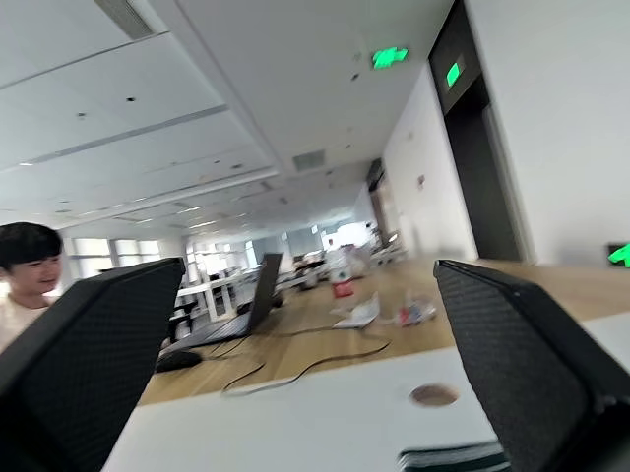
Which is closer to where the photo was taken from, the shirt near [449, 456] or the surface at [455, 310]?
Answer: The surface at [455, 310] is closer.
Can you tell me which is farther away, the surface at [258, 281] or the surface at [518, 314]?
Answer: The more distant is the surface at [258, 281].
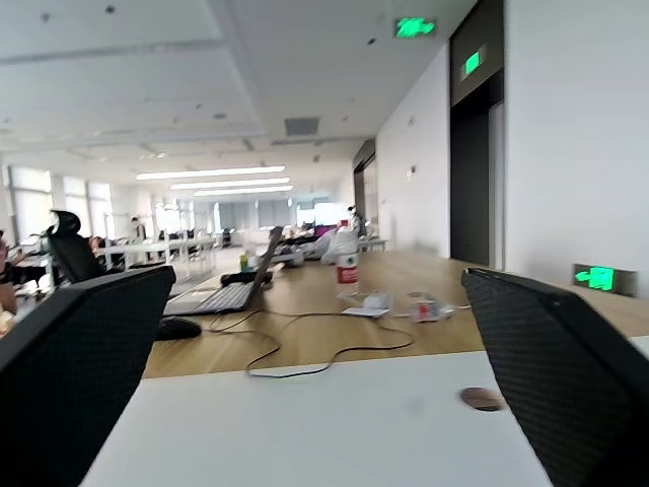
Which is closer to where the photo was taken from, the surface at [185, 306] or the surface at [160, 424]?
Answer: The surface at [160, 424] is closer.
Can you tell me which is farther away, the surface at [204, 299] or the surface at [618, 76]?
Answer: The more distant is the surface at [618, 76].
